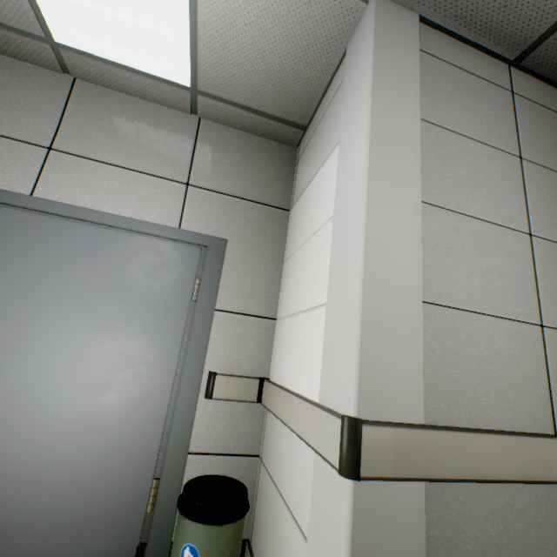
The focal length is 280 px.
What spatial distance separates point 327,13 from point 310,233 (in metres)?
1.29

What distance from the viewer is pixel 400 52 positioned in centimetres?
148

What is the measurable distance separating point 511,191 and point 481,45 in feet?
3.17

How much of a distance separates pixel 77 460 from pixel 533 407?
2.49m

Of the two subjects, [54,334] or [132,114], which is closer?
[54,334]

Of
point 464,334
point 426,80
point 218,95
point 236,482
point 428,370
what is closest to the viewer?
point 428,370

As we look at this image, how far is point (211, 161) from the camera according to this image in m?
2.45

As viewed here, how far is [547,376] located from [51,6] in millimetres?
3534

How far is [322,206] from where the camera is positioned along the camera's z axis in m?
1.75

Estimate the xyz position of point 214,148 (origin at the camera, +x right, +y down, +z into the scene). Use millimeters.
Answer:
(-572, -1163, 2490)

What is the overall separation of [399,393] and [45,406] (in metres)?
2.07

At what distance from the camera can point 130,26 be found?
185 centimetres

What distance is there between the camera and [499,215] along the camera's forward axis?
146cm

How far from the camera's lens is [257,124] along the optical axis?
2516 mm

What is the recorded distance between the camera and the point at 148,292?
2055 millimetres

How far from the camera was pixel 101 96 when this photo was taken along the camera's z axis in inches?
90.9

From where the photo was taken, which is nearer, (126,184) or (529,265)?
(529,265)

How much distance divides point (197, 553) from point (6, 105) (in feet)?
10.5

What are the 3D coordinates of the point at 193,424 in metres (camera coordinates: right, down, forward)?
(-0.59, 1.02, 1.94)

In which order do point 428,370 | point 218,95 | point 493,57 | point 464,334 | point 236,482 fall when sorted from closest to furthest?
point 428,370, point 464,334, point 236,482, point 493,57, point 218,95

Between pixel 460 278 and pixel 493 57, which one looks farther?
pixel 493 57

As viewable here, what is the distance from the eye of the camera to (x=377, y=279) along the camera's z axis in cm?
112

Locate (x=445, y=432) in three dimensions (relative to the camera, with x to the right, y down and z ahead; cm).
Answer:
(62, 57, 103)
